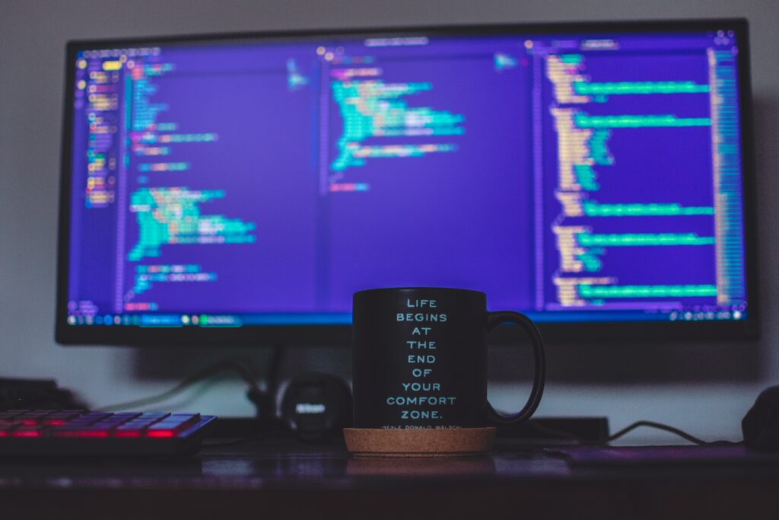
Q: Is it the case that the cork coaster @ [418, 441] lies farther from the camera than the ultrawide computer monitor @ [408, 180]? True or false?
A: false
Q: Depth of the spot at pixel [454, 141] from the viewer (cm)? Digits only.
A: 105.7
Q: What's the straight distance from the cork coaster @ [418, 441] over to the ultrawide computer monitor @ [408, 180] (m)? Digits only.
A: 0.327
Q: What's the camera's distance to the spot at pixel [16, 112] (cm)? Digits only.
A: 122.1
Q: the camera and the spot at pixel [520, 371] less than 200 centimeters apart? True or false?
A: true
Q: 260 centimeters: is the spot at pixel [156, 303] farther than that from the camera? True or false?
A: false
